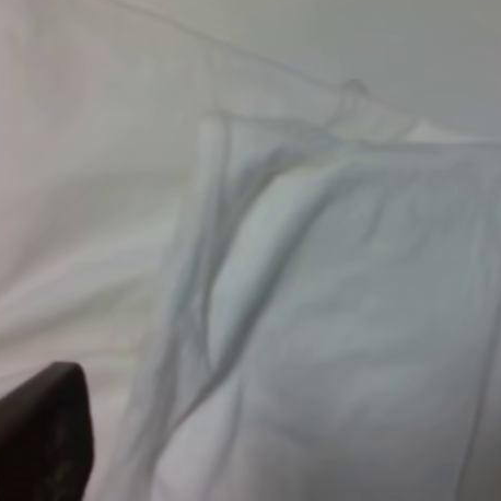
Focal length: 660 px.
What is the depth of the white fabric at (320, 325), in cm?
35.3
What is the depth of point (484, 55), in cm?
34.7
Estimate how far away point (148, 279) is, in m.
0.32
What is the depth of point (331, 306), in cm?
34.0
